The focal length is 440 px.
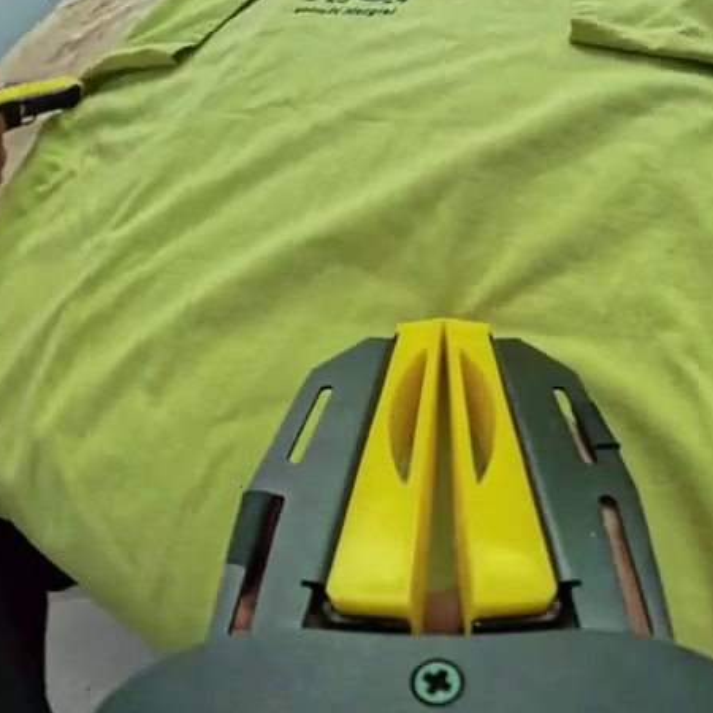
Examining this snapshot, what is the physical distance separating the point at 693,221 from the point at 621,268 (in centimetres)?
4.4

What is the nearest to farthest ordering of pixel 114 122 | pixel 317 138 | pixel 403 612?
pixel 403 612
pixel 317 138
pixel 114 122

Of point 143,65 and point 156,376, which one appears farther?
point 143,65

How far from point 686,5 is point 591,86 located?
0.407 feet

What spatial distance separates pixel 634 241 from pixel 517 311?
0.062 metres

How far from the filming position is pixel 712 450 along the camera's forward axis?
0.389 feet

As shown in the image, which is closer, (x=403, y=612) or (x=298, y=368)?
(x=403, y=612)

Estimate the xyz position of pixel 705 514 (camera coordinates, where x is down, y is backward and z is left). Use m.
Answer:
(0.056, -0.113, -0.115)

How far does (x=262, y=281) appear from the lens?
0.679ft

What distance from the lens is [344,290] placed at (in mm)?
192

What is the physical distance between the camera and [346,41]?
28.7cm

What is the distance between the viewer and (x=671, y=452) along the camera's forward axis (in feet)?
0.412

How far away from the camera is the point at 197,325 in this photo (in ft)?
0.689

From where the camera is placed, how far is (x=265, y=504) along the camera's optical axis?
0.078 meters

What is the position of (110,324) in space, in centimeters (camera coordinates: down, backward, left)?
(-1.8, -23.9, 14.2)

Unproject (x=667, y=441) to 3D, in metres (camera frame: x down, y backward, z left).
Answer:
(0.031, -0.127, -0.107)

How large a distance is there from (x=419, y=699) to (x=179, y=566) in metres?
0.166

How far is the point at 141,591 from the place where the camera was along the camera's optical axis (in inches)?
7.44

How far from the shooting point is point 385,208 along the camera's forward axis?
8.14 inches

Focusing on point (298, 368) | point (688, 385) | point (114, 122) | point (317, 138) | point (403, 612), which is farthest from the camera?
point (114, 122)

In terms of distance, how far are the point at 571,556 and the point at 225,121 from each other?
0.323 meters

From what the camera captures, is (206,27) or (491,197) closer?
(491,197)

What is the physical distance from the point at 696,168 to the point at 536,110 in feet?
0.299
